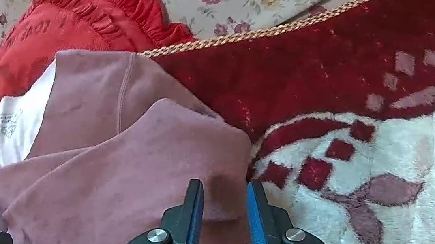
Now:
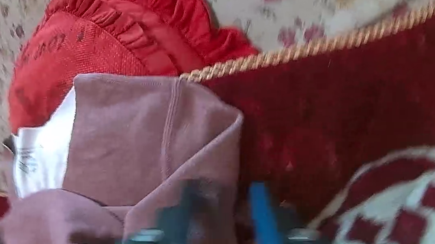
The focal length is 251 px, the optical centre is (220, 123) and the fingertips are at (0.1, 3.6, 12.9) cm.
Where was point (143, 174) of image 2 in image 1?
[103, 121]
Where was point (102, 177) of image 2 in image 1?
[71, 126]
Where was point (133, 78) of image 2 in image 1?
[102, 52]
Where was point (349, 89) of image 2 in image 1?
[265, 66]
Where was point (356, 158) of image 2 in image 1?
[269, 118]
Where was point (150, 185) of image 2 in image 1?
[107, 129]
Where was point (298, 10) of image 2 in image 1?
[231, 11]
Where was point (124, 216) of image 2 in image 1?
[85, 155]
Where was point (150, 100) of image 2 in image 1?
[113, 66]
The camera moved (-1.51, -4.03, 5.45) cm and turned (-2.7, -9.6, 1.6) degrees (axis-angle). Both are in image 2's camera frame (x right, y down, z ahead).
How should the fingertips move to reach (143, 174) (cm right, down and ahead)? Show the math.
Match in image 1: (103, 121)
Lens distortion: large, but it has little effect on this depth
Corrected for the turn = (103, 121) rotated by (2.7, 9.6, -1.6) degrees = (151, 112)
Shift in y = 112 − 174 = -62 px
Pixels from centre = 112 − 123 = -11 px
Depth = (focal length × move down − pixels from centre × move ahead) ÷ shift = (251 × (-4.03) − (-11) × 5.45) ÷ (-62) = (-1011.53 − (-59.95)) ÷ (-62) = -951.58 ÷ (-62) = 15.3 cm
Right of the camera ≈ -4.9 cm
Down from the camera ≈ 3.2 cm
Offset = (right, down, depth) − fingertips = (-4.9, 3.2, 15.3) − (0.1, 3.6, 12.9) = (-5.0, -0.4, 2.4) cm
Between the fingers? no
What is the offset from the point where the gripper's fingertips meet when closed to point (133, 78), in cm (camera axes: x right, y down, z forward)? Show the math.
Match in image 1: (102, 52)
Lens distortion: too large to triangulate
Estimated depth ≈ 15.9 cm
Right of the camera ≈ -5.8 cm
Down from the camera ≈ -3.0 cm
Offset = (right, down, depth) − fingertips = (-5.8, -3.0, 15.9) − (0.1, 3.6, 12.9) = (-5.9, -6.6, 3.0) cm
Between the fingers? no
